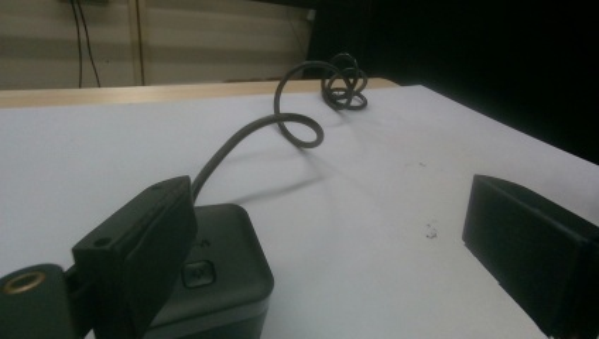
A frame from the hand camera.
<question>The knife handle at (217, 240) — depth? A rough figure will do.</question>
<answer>No knife handle in view, so I can't say.</answer>
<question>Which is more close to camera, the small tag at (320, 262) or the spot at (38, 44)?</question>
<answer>I can't see the small tag here.</answer>
